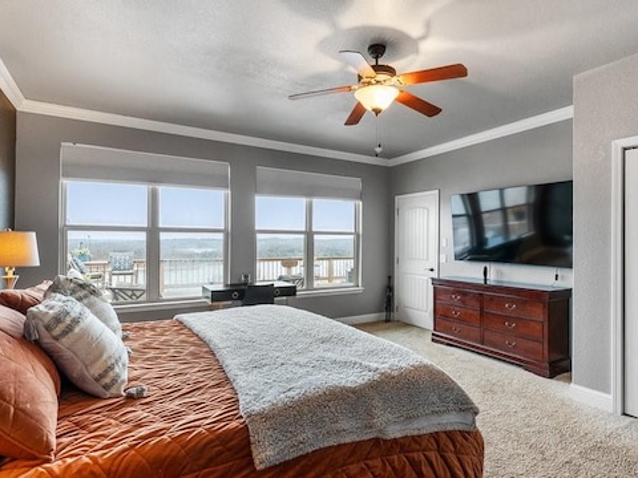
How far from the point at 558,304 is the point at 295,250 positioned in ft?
10.7

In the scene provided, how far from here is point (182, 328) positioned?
2590mm

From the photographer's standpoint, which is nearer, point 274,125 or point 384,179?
point 274,125

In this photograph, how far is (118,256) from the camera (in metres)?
4.47

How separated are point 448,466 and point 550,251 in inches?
120

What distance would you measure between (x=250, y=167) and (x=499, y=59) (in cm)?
315

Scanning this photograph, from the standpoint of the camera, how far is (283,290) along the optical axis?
4.63m

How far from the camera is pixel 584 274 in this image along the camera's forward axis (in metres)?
3.04

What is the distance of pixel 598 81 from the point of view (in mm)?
2923

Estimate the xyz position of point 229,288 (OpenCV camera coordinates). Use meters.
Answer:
(-0.98, 0.55, 4.38)

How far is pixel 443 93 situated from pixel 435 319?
266cm

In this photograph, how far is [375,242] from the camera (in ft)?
20.0

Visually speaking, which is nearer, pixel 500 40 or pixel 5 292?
pixel 5 292

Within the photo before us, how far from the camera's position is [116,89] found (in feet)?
11.6

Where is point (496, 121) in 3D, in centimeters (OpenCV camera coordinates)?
(194, -128, 421)

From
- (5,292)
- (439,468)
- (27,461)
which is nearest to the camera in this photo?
(27,461)

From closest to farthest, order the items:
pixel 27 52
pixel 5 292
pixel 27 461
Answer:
pixel 27 461 → pixel 5 292 → pixel 27 52

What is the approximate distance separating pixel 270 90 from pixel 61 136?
227 cm

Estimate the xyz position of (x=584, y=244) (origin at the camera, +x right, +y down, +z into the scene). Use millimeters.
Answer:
(2104, 47, 3038)

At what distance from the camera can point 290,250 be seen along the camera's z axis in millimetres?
5525

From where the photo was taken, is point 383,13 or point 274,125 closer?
point 383,13

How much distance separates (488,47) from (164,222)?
147 inches

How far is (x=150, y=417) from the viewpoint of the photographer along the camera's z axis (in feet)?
4.40
